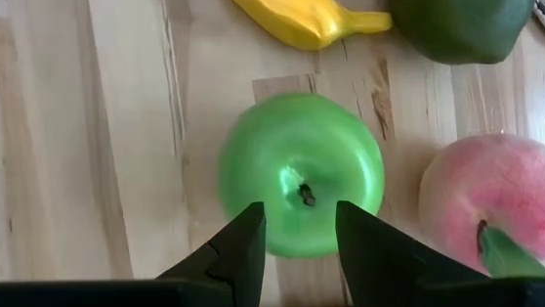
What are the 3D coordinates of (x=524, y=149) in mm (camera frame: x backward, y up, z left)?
(-149, 2, -121)

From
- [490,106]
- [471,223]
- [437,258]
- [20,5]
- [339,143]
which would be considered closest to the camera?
[437,258]

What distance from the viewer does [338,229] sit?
10.0 centimetres

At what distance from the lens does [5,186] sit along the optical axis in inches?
7.18

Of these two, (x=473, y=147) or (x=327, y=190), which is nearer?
(x=327, y=190)

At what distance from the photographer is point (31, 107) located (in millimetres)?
183

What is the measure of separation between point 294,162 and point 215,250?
69mm

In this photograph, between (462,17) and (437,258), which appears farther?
(462,17)

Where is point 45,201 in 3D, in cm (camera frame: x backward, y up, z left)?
(-18.5, -2.8, 13.3)

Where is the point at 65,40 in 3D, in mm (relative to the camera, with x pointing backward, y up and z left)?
(-184, 65, 120)

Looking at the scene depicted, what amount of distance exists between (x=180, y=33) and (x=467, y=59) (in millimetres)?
162

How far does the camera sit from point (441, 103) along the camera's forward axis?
0.672 feet

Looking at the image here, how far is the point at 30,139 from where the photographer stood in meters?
0.183

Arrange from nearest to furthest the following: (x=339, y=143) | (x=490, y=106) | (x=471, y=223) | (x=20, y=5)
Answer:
(x=339, y=143)
(x=471, y=223)
(x=20, y=5)
(x=490, y=106)

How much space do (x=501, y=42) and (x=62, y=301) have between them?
0.645 ft

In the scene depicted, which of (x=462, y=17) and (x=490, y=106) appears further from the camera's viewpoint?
(x=490, y=106)

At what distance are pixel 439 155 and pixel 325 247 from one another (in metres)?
0.093

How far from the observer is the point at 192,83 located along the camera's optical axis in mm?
191

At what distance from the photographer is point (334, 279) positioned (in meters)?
0.202

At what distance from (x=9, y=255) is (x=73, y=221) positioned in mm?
41

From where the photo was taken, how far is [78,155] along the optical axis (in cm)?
18.6

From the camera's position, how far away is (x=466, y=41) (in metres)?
0.157

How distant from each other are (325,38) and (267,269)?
14.2 cm
